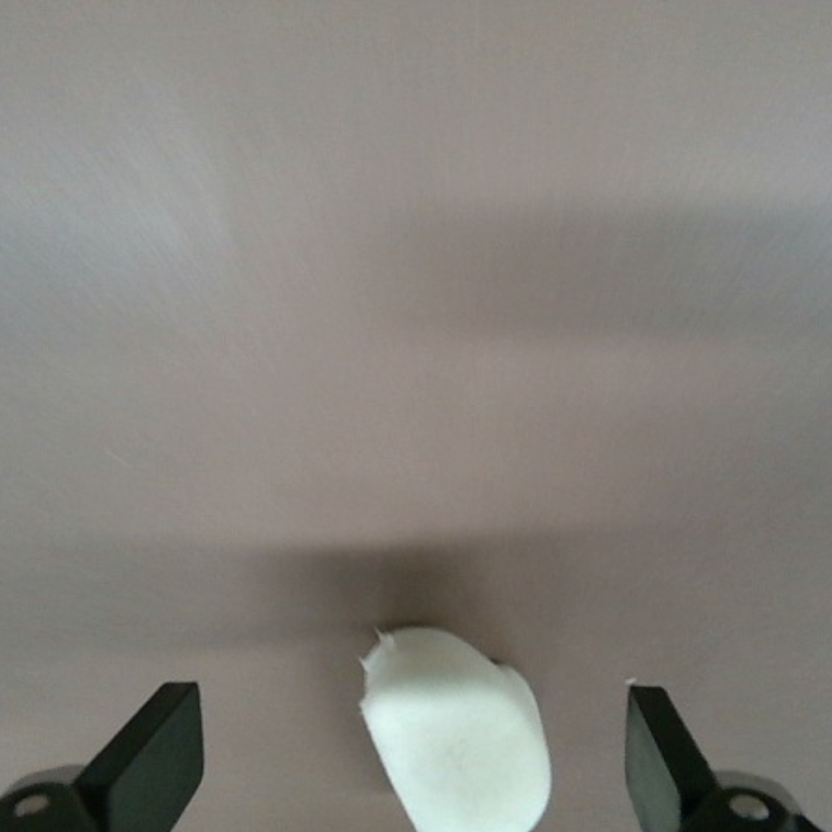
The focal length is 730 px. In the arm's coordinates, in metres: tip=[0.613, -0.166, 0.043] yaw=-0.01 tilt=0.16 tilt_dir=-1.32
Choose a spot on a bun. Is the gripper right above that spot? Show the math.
Bun: at (457, 739)
Where the gripper would land: (415, 677)
Offset right in the picture ~ 0.010 m
Offset up in the picture ~ -0.015 m
Picture right, in the arm's axes = (cos(yaw), sin(yaw)) = (cos(-0.01), sin(-0.01)) = (1.000, -0.010)
Picture up, in the arm's axes = (-sin(yaw), cos(yaw)) = (0.010, 1.000)
Move = offset right * picture right + offset up * picture up = 0.010 * (1.000, -0.010) + (-0.015) * (0.010, 1.000) = (0.010, -0.015) m
New position = tip + move = (0.613, -0.166) + (0.010, -0.015) = (0.623, -0.181) m
Distance to move = sqrt(0.010**2 + (-0.015)**2) = 0.018 m
Lined up (within 0.02 m)? 0.018 < 0.02, so yes
